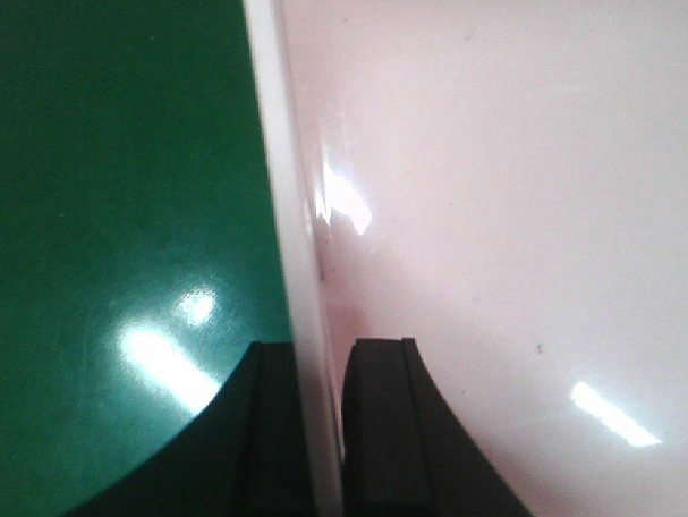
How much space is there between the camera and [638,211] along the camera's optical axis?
20.3cm

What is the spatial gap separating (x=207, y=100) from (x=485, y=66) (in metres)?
0.198

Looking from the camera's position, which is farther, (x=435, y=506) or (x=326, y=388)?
(x=326, y=388)

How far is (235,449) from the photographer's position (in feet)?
0.246

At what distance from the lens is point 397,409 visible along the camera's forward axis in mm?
86

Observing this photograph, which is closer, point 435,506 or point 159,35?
point 435,506

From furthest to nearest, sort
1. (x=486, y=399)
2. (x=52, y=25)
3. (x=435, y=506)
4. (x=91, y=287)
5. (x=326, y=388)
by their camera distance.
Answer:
(x=52, y=25)
(x=91, y=287)
(x=486, y=399)
(x=326, y=388)
(x=435, y=506)

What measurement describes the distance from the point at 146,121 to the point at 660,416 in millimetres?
299

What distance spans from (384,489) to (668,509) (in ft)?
0.560

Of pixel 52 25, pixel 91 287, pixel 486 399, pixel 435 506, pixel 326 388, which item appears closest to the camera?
pixel 435 506

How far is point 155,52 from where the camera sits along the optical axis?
0.348 m

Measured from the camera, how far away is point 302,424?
0.084 metres

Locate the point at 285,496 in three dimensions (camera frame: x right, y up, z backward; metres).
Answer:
(-0.007, -0.029, -0.071)

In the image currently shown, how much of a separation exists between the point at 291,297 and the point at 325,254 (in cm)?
2.0

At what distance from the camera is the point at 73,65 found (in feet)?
1.125

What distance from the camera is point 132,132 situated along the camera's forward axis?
334 millimetres

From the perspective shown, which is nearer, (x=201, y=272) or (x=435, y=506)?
(x=435, y=506)

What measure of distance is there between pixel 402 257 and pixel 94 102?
23.8 centimetres

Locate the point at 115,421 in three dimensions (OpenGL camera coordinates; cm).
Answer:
(-11.9, -8.4, -29.5)

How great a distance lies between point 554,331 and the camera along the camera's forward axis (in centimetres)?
20.4

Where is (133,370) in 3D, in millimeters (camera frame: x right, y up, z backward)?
(-112, -59, -302)

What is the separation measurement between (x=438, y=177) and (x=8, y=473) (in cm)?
25.8

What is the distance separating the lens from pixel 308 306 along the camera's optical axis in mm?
198
